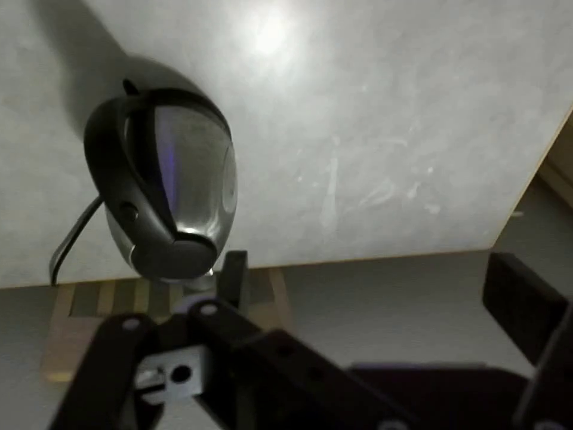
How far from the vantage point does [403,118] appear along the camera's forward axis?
2.097 feet

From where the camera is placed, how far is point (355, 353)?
75.0cm

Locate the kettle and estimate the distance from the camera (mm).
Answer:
[197,161], 456 mm

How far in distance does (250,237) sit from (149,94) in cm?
32.2

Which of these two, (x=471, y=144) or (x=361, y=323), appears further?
(x=361, y=323)

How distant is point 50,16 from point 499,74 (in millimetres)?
569

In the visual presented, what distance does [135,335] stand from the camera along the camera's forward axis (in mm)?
103

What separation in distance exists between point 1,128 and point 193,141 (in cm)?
26.4

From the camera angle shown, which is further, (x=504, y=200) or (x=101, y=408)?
(x=504, y=200)

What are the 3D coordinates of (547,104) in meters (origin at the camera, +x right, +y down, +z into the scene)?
(0.397, -0.168, 0.668)

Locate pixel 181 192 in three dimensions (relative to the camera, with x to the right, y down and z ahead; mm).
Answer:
(-102, -22, 426)

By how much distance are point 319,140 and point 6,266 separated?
1.754 feet

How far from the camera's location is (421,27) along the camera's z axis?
0.55 meters

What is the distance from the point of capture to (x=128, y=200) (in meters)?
0.38

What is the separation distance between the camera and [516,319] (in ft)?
0.46

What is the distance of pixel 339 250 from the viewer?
828 mm

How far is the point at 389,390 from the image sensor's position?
87 millimetres

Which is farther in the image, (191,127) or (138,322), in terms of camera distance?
(191,127)
